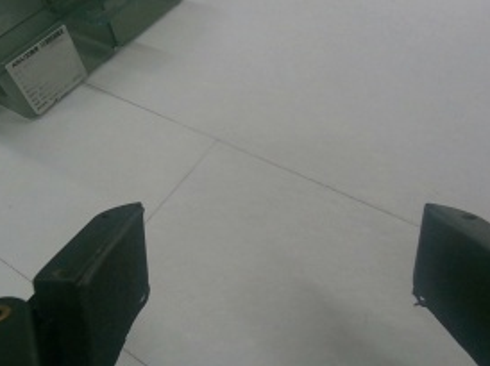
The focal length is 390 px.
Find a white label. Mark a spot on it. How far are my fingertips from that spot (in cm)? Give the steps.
Where the fingertips would meet: pixel (275, 232), depth ≈ 11.2 cm
White label: pixel (45, 70), depth ≈ 18.2 cm
Forward = object depth − fingertip depth = 18.2 − 11.2 = 7.0 cm
Right of the fingertips ≈ -10.2 cm
Down from the fingertips ≈ -7.2 cm
Total distance = √(forward² + right² + down²) = √(7.0² + (-10.2)² + (-7.2)²) = 14.3 cm
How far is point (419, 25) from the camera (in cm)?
21.6
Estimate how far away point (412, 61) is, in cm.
20.0
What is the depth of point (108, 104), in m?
0.196
